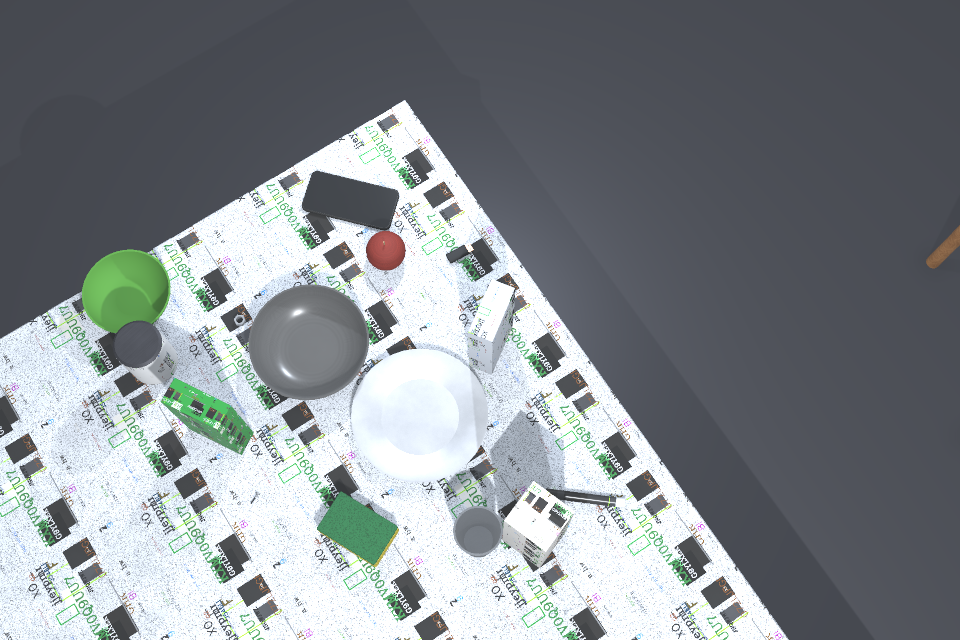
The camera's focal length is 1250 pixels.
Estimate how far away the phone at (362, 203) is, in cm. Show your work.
Real size: about 14.9 cm
Edges: (306, 189), (394, 211)
Apparent size = sqrt((394 - 306)^2 + (211 - 189)^2) = 91 px
Distance = focal length * real size / apparent size = 1250 * 14.9 / 91 = 204.7 cm
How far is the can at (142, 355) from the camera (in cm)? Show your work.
Real size: about 7.2 cm
Edges: (128, 370), (162, 335)
Apparent size = sqrt((162 - 128)^2 + (370 - 335)^2) = 49 px
Distance = focal length * real size / apparent size = 1250 * 7.2 / 49 = 183.7 cm
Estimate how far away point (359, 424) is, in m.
1.924
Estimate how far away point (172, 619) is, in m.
1.854
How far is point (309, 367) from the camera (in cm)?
196.4
